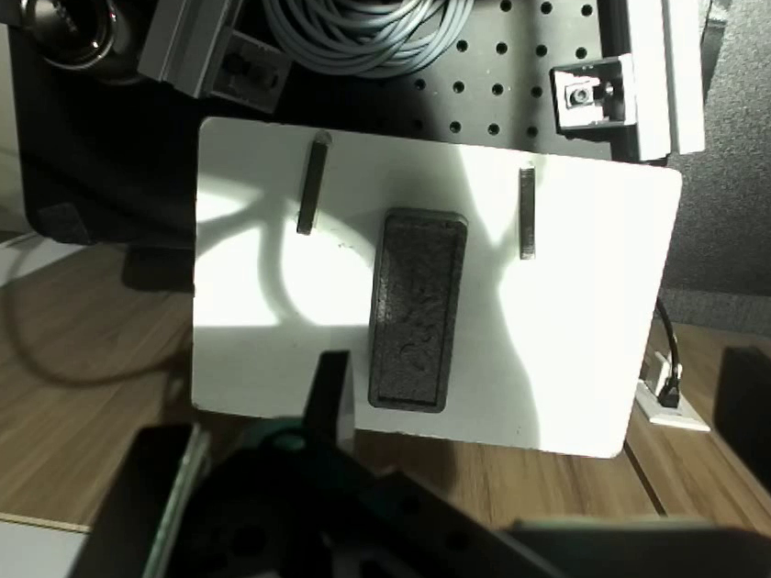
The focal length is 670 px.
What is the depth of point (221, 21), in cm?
41.0
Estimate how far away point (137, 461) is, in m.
0.11
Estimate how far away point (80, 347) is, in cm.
90.0
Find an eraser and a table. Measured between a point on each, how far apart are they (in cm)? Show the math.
Eraser: pixel (419, 313), depth: about 43.1 cm
Table: pixel (583, 339), depth: about 44.2 cm
Offset across the image: about 10.9 cm
Depth offset = 44.2 - 43.1 = 1.1 cm
Straight-line distance = sqrt(offset across the image^2 + depth offset^2) = sqrt(10.9^2 + 1.1^2) = 11.0 cm
